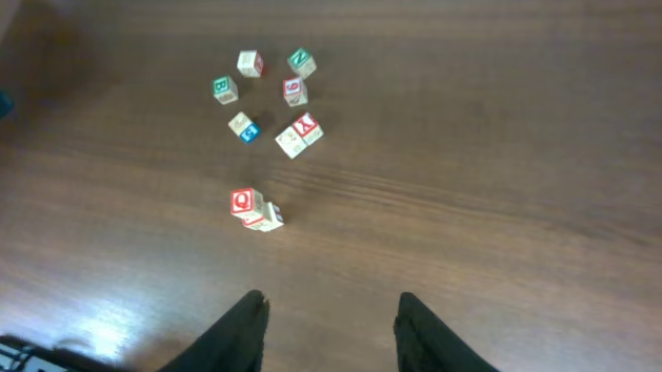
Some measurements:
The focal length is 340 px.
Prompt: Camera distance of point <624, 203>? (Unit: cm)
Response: 40.3

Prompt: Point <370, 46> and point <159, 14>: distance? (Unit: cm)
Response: 45.8

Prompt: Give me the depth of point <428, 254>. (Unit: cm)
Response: 43.5

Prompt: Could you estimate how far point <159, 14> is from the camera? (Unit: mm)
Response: 690

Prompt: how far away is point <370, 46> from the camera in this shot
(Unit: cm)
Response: 54.8

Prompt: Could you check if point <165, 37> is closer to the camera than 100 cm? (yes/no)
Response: Yes.

